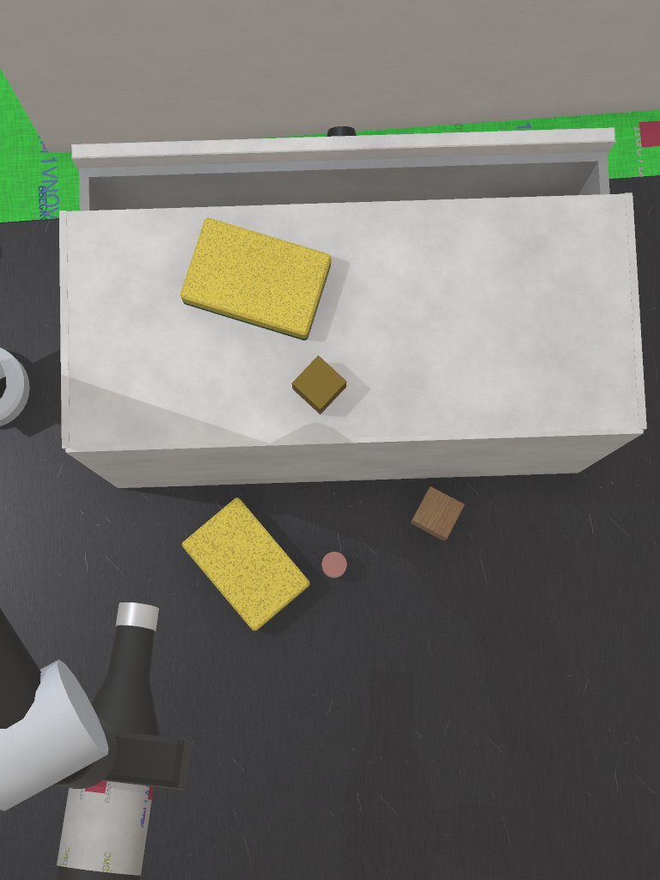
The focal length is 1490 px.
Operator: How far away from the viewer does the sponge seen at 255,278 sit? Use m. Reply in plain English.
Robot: Depth: 1.18 metres.
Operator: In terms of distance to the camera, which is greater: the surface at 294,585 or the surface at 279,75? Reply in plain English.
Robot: Farther: the surface at 279,75
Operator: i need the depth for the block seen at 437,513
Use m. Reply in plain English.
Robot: 1.45 metres, roughly.
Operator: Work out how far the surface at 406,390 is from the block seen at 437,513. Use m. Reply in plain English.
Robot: Around 0.28 metres, point to point.
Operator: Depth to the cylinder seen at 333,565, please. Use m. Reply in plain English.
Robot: 1.44 metres.
